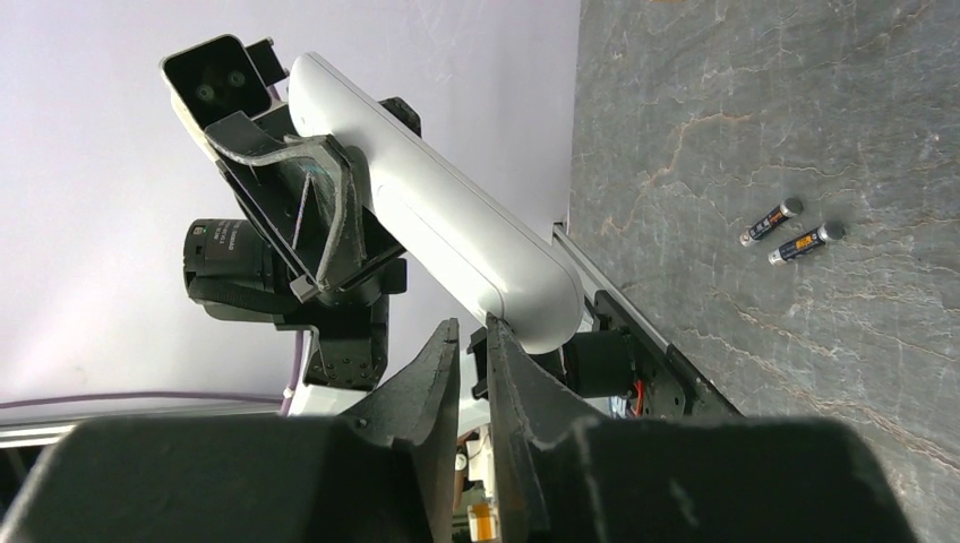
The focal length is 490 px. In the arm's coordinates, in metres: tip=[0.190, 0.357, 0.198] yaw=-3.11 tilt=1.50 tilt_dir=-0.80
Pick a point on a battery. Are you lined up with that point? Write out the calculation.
Battery: pixel (788, 209)
Where the gripper would land if it went straight down: right of the picture
Error right in the picture: about -0.092 m
Error up in the picture: about 0.043 m
Picture right, in the arm's axes = (cos(yaw), sin(yaw)) = (cos(-3.11), sin(-3.11)) = (-1.000, -0.032)
Picture up, in the arm's axes = (-sin(yaw), cos(yaw)) = (0.032, -1.000)
Move = error right * picture right + error up * picture up = -0.092 * (-1.000, -0.032) + 0.043 * (0.032, -1.000) = (0.093, -0.040) m
Target = tip + move = (0.190, 0.357) + (0.093, -0.040) = (0.283, 0.317) m
Distance to move = sqrt(0.093^2 + (-0.040)^2) = 0.101 m
Lined up (within 0.02 m)? 0.101 >= 0.02, so no
